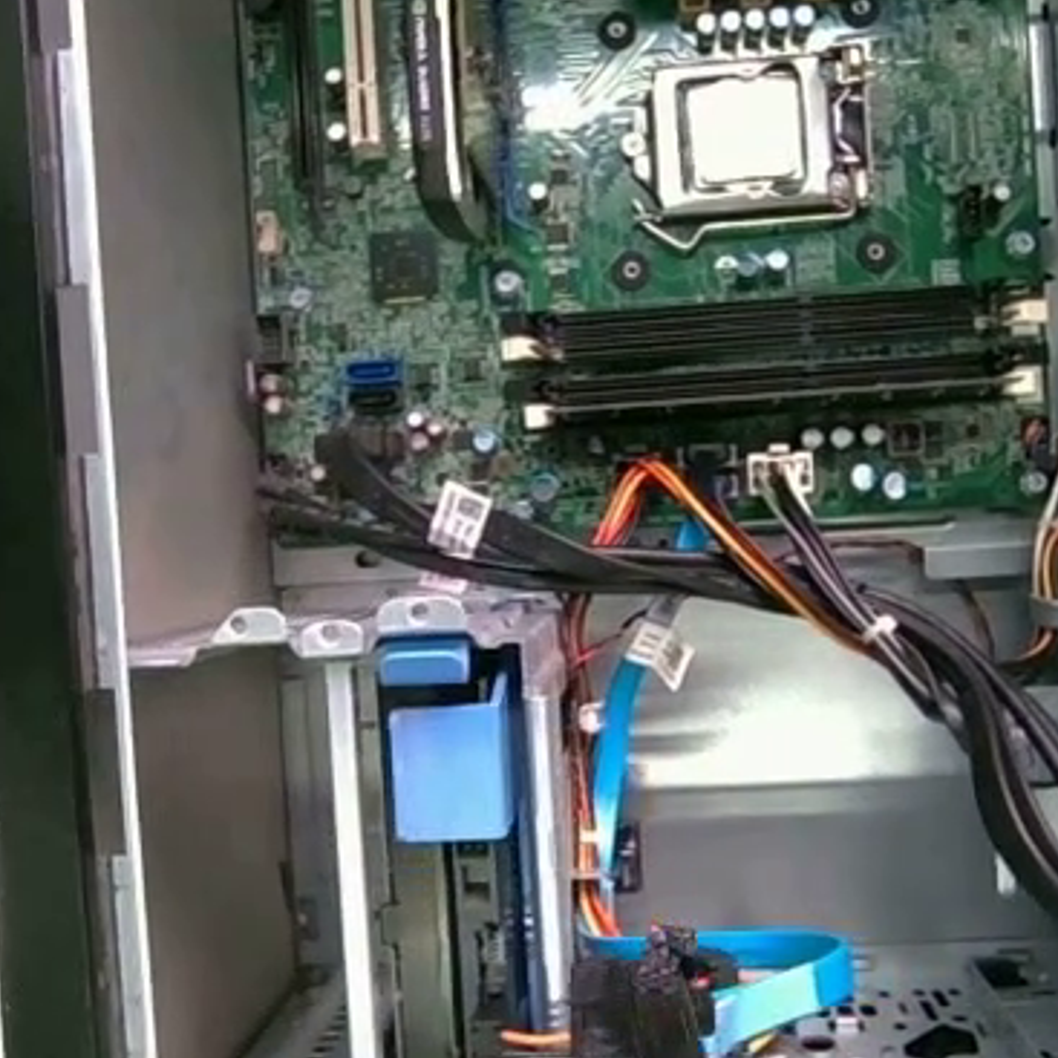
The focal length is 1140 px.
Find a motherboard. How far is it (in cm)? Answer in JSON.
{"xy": [638, 142], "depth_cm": 35.2}
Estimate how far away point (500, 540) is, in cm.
29.1
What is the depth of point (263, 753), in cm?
36.2
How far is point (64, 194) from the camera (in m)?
0.213
